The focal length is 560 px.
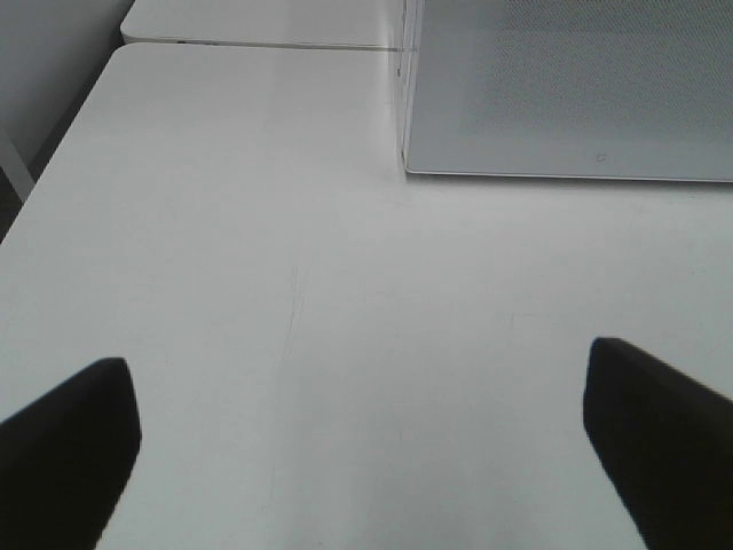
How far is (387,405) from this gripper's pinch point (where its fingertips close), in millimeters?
275

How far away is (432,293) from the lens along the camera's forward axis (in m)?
0.449

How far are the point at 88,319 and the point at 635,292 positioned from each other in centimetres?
42.3

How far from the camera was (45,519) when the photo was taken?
8.9cm

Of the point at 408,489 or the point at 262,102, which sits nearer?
the point at 408,489

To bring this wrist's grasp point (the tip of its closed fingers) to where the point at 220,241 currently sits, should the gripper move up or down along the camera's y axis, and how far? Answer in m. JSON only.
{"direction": "up", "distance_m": 0.039}

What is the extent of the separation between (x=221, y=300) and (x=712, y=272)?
396 millimetres

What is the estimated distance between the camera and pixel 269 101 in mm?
624

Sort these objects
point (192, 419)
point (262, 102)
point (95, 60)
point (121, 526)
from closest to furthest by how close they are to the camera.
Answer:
point (121, 526), point (192, 419), point (262, 102), point (95, 60)

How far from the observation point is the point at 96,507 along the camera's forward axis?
10.4cm

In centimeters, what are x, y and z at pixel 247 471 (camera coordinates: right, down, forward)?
(-7.3, 13.8, 35.4)

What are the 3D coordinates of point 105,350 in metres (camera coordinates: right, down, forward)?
(-0.187, 0.072, 0.412)

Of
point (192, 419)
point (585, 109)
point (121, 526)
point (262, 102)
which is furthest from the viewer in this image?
point (262, 102)

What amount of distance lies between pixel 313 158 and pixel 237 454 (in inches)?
11.74

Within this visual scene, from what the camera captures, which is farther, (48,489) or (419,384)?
(419,384)

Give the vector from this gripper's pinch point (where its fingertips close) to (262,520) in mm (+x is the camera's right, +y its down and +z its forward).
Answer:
(-60, 127, 214)

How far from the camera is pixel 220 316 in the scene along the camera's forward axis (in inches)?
17.03

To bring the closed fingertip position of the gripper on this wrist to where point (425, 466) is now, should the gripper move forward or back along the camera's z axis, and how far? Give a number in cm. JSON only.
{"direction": "forward", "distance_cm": 23.6}

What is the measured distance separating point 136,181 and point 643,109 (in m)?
0.451

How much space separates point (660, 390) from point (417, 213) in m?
0.416

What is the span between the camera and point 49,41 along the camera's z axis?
0.636 metres

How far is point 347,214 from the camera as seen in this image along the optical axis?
0.508 meters

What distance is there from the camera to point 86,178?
53.8 centimetres

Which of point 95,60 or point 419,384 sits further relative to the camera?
point 95,60

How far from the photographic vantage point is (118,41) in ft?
2.456

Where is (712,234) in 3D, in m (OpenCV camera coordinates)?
(0.300, -0.013, 0.491)

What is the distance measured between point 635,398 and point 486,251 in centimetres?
38.0
